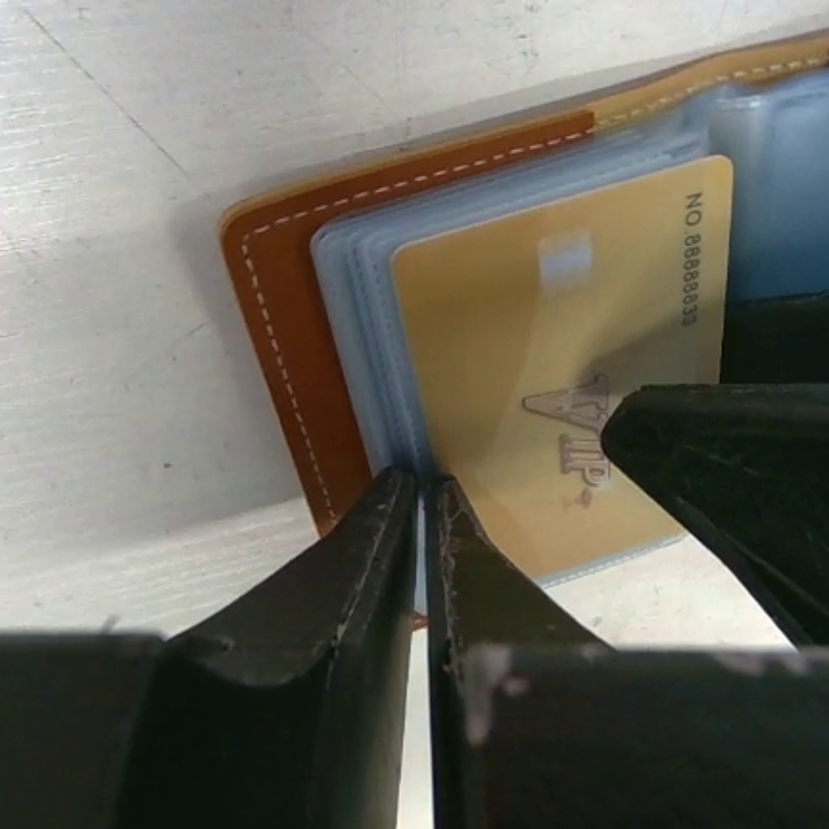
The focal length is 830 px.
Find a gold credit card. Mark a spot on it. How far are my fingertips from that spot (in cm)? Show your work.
Where the fingertips would meet: pixel (419, 488), depth ≈ 14.9 cm
Gold credit card: pixel (563, 298), depth ≈ 13.0 cm
Ahead = object depth - fingertip depth = 13.0 - 14.9 = -1.9 cm
Right of the fingertips ≈ 2.3 cm
Down from the fingertips ≈ -3.2 cm
Total distance = √(ahead² + right² + down²) = √((-1.9)² + 2.3² + (-3.2)²) = 4.4 cm
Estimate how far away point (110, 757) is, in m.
0.031
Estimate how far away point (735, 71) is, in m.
0.133
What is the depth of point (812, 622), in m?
0.120
